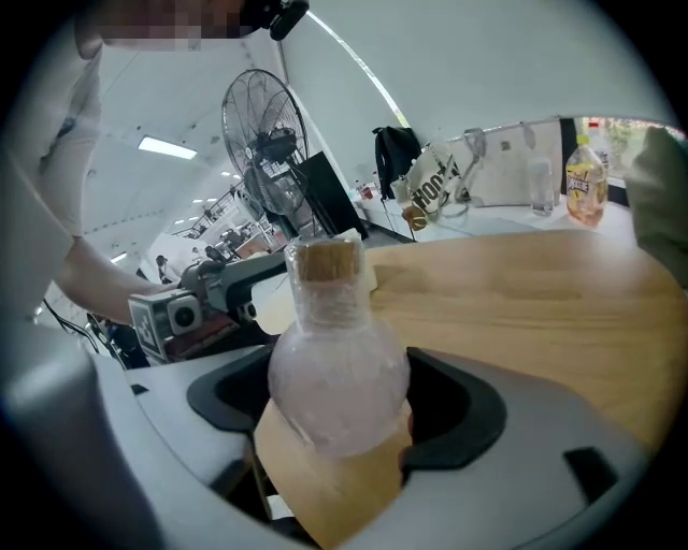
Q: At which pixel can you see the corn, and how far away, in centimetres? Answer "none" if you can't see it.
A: none
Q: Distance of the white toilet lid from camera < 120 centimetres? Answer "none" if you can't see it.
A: none
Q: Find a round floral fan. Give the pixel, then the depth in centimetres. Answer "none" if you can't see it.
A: none
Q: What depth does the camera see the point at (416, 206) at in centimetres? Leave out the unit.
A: 66.8
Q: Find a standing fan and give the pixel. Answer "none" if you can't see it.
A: (263, 141)
